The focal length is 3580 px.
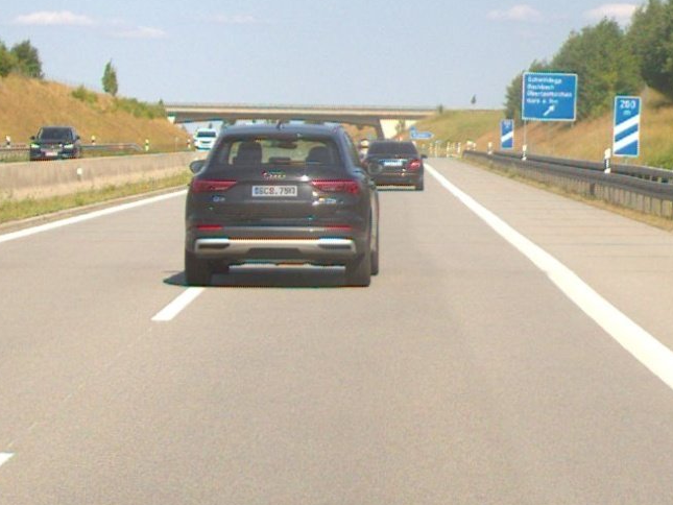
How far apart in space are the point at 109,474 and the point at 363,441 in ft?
6.75

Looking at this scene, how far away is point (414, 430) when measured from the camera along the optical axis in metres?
18.7

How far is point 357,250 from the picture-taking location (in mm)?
32268

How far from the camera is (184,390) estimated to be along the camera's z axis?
21056mm

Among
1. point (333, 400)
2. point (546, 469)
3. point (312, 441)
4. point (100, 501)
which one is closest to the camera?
point (100, 501)

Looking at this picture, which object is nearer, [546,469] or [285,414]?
[546,469]

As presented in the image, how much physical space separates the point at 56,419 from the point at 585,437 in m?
2.88

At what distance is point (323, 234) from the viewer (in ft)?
106

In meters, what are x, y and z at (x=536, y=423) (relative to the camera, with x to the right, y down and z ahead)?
(1.07, 0.90, 19.08)

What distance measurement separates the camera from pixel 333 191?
1272 inches

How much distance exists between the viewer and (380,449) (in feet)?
57.6

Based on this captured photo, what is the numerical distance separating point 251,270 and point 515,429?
14207 mm

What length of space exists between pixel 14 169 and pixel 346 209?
106 ft

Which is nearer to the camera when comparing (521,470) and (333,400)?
(521,470)

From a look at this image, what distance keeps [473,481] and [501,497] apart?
65cm

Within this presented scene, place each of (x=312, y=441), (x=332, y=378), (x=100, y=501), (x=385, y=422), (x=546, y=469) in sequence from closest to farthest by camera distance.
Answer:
1. (x=100, y=501)
2. (x=546, y=469)
3. (x=312, y=441)
4. (x=385, y=422)
5. (x=332, y=378)

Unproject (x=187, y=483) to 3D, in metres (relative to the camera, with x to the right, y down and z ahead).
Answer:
(-0.65, 1.00, 15.55)

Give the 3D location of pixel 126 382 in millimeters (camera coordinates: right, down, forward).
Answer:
(-1280, 784, 21897)

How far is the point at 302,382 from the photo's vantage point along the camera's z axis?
867 inches

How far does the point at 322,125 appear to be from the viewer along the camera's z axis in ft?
109

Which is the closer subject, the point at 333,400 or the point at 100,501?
the point at 100,501

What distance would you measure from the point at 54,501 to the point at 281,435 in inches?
139

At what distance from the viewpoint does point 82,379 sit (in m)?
22.0
